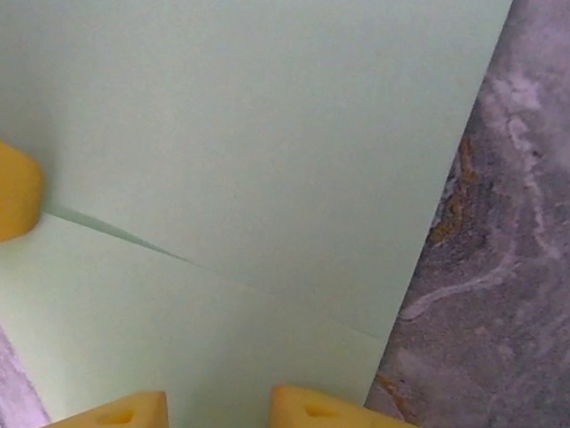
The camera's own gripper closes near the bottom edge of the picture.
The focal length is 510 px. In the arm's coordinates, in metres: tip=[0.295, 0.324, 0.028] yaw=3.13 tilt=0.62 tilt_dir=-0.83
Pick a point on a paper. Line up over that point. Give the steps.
Paper: at (243, 88)
Spot straight below the gripper: (240, 396)
Offset right in the image ~ 0.002 m
Offset up in the image ~ 0.062 m
Image right, in the arm's axes = (cos(yaw), sin(yaw)) = (cos(3.13), sin(3.13)) = (-1.000, 0.012)
Image up, in the arm's axes = (-sin(yaw), cos(yaw)) = (-0.012, -1.000)
Move = offset right * image right + offset up * image up = 0.002 * (-1.000, 0.012) + 0.062 * (-0.012, -1.000) = (-0.003, -0.062) m
New position = tip + move = (0.295, 0.324) + (-0.003, -0.062) = (0.292, 0.262) m
Distance to move = sqrt((-0.003)**2 + (-0.062)**2) = 0.062 m
Lined up to begin with (within 0.02 m)? 0.062 >= 0.02, so no
